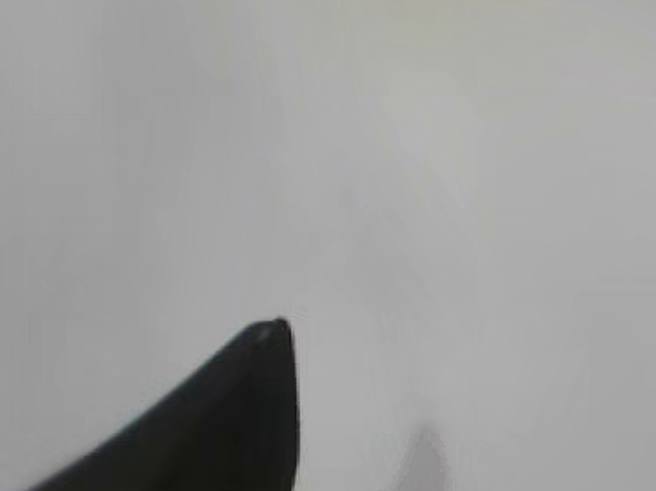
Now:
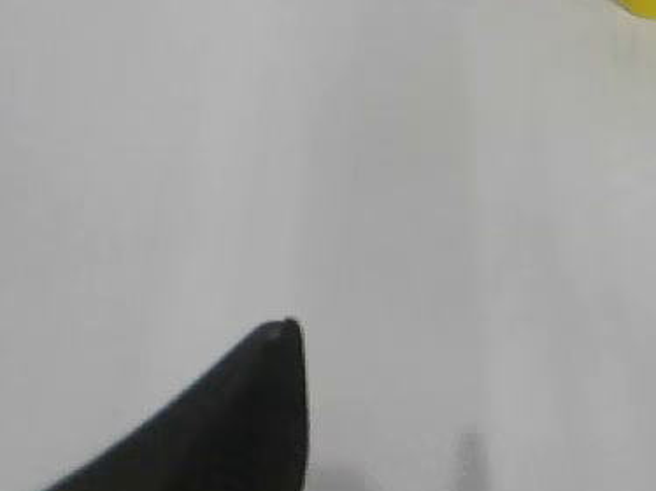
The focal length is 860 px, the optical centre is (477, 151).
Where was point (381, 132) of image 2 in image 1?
[139, 129]
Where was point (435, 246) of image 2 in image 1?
[224, 238]
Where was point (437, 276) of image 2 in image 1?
[232, 269]
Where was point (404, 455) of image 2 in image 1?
hidden
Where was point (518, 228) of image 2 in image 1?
[308, 199]
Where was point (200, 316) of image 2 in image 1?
out of view
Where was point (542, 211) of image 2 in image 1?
[330, 175]
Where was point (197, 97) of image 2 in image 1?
out of view
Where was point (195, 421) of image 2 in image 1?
on the gripper
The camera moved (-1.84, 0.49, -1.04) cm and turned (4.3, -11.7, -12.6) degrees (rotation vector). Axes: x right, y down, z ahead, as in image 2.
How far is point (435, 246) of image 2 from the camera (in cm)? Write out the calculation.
Same point in image 1: (224, 238)
Lens distortion: small
Corrected for the turn = (224, 238) rotated by (-4.3, 11.7, 12.6) degrees = (385, 262)
Disparity in x = 385 - 435 = -50 px
Pixels from centre = 385 - 477 = -92 px
Depth = (focal length * move right - pixels from centre * move ahead) / disparity = (860 * (-1.84) - (-92) * (-1.04)) / (-50) = (-1582.4 - 95.68) / (-50) = -1678.08 / (-50) = 33.6 cm
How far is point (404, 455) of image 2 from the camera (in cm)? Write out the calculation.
Same point in image 1: hidden, so can't triangulate
Estimated depth ~ 29.0 cm
